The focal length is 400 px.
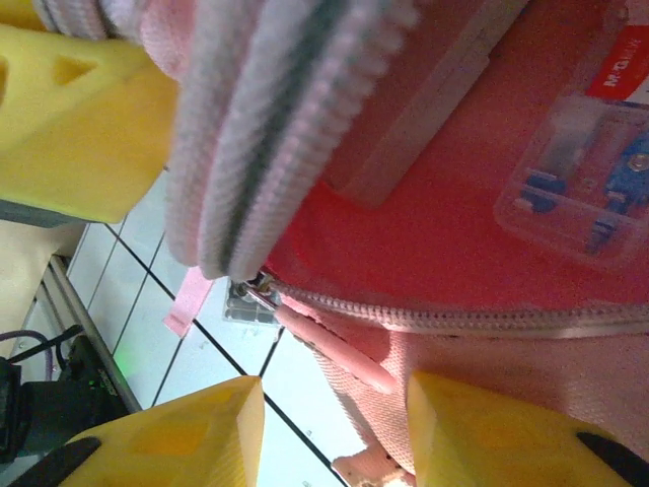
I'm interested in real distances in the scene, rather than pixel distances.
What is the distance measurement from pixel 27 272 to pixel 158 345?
378mm

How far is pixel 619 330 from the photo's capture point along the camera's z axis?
2.84 inches

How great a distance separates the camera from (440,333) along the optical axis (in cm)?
8.2

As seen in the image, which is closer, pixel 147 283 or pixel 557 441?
pixel 557 441

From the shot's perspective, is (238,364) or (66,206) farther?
(238,364)

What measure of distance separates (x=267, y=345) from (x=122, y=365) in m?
0.207

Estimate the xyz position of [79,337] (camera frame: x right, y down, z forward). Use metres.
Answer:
(-0.278, 0.102, 0.450)

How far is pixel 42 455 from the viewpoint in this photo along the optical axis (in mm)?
347

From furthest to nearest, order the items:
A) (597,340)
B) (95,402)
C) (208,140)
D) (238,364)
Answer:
(95,402)
(238,364)
(597,340)
(208,140)

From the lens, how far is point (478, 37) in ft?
0.458

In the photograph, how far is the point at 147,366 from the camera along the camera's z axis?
363 millimetres

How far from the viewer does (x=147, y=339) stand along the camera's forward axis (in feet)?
1.229

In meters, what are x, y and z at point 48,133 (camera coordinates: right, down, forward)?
(-0.043, -0.018, 0.062)

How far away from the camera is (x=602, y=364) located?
7.5 cm

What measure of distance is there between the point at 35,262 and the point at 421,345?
68.2 cm

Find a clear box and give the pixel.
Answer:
(578, 172)

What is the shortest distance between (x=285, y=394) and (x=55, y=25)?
23.1 cm

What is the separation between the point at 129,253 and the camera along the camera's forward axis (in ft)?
1.449
